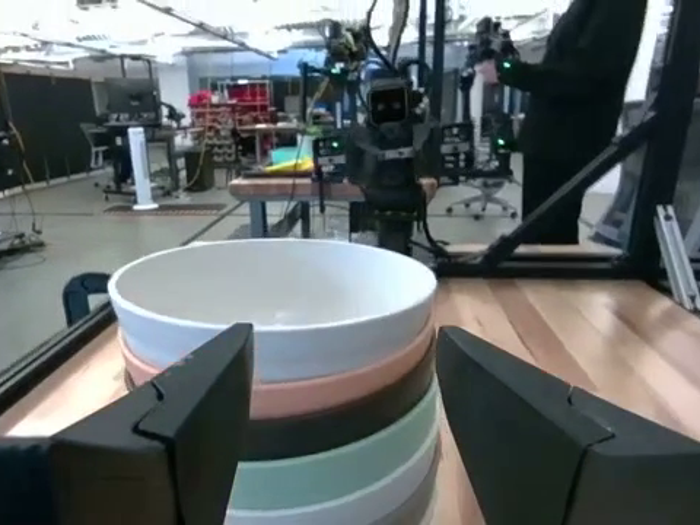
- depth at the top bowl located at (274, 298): 29.0 cm
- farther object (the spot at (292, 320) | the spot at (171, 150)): The spot at (171, 150)
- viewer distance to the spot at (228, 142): 563.5 cm
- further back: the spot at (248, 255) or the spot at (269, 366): The spot at (248, 255)
